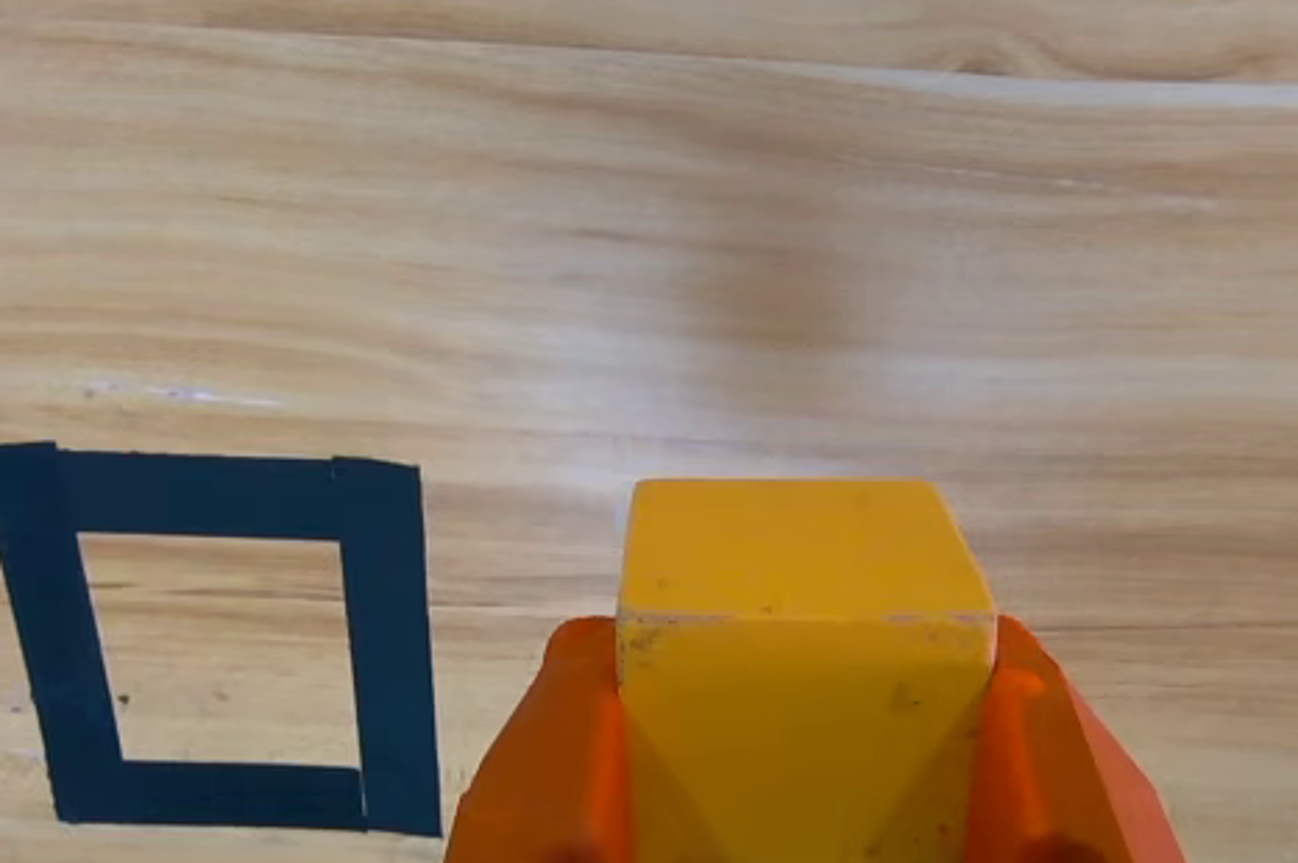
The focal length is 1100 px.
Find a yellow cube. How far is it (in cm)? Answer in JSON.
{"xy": [806, 624], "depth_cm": 12.1}
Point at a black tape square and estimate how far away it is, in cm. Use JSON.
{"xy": [43, 494], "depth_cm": 25.0}
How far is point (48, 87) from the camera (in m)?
0.216
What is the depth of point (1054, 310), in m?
0.234
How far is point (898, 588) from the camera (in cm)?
12.7
